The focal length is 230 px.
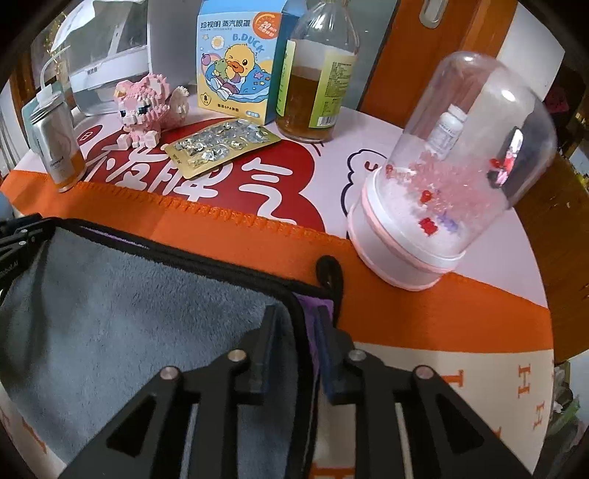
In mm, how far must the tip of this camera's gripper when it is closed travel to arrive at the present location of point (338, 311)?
31

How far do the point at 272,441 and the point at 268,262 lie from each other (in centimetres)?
11.7

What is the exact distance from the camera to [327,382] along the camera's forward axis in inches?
2.50

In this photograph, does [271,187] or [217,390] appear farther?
[271,187]

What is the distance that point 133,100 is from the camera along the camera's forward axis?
0.152 meters

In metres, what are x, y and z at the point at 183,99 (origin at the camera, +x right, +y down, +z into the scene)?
(-0.133, -0.182, 0.196)

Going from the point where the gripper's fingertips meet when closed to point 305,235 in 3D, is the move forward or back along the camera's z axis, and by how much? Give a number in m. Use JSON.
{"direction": "forward", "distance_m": 0.046}

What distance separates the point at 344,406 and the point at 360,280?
9.2 cm

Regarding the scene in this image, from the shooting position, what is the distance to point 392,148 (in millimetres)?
288

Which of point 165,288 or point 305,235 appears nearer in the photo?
point 165,288

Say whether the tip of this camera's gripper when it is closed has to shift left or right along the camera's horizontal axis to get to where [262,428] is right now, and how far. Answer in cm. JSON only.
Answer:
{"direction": "left", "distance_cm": 1.9}

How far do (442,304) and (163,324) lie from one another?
21.8cm

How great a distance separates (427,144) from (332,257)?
0.104 m

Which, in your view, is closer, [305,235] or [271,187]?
[305,235]

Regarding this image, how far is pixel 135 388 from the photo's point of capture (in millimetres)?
91

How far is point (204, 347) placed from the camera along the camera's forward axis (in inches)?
4.48

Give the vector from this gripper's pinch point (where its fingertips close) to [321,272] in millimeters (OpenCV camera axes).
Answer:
(17, -23, 28)

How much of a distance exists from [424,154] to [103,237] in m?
0.236

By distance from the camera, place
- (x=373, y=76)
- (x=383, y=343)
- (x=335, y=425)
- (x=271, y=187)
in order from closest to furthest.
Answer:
1. (x=335, y=425)
2. (x=383, y=343)
3. (x=271, y=187)
4. (x=373, y=76)

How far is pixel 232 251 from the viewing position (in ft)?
0.518

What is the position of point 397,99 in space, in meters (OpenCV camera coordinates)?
(0.190, -0.289, 0.318)

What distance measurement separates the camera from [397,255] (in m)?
0.143

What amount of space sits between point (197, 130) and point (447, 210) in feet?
0.896

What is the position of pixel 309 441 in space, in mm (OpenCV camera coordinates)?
(8, 107, 96)

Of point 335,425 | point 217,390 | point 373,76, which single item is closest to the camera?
point 217,390

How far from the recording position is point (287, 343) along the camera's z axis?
121mm

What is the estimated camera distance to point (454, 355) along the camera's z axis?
0.144 m
